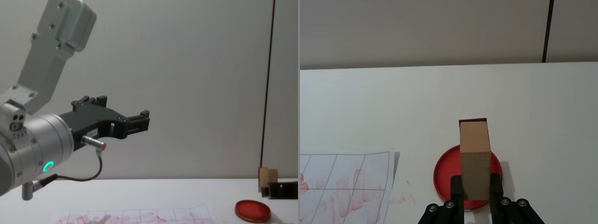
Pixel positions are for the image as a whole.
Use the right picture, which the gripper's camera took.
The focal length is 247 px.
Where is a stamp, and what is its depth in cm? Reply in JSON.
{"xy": [474, 159], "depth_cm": 15.6}
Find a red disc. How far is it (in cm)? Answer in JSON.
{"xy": [444, 175], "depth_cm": 23.9}
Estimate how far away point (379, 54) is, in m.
0.357
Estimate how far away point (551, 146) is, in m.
0.268
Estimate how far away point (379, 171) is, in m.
0.273
